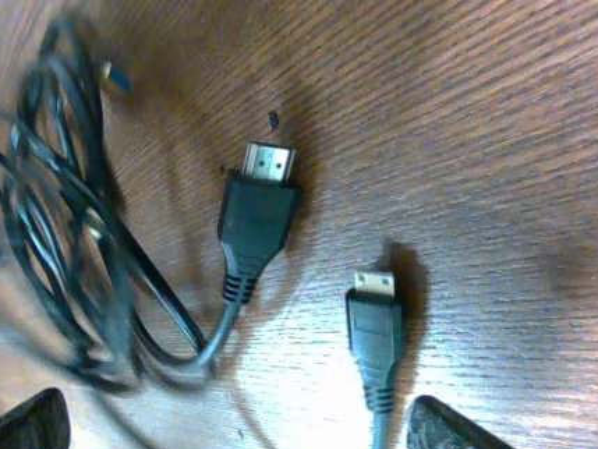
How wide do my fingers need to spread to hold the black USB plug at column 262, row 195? approx. 2.1 centimetres
